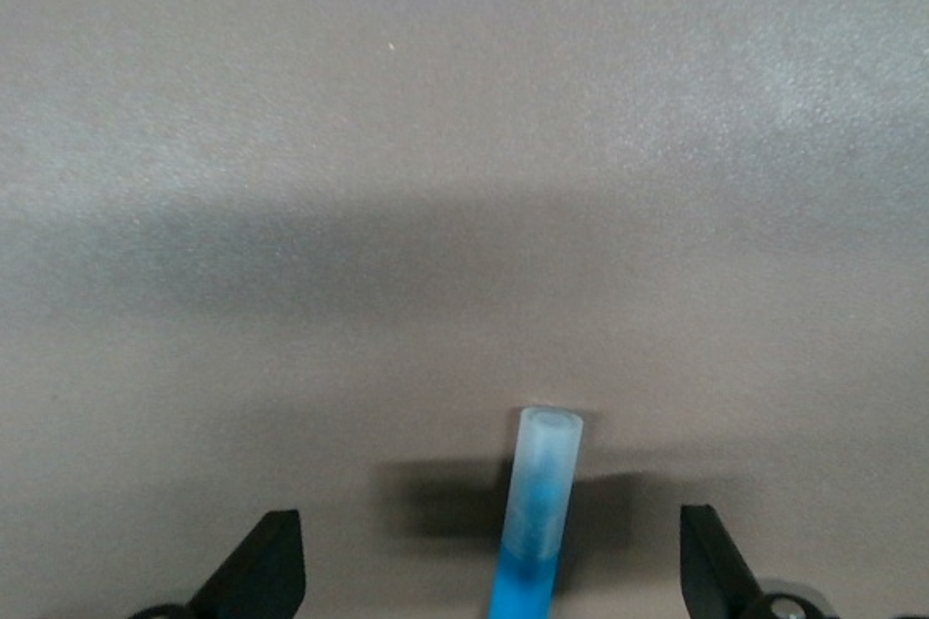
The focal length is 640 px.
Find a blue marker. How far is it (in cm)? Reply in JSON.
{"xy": [548, 440], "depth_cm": 16.0}
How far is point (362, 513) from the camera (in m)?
0.17
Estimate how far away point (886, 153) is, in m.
0.15
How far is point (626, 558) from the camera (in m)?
0.17
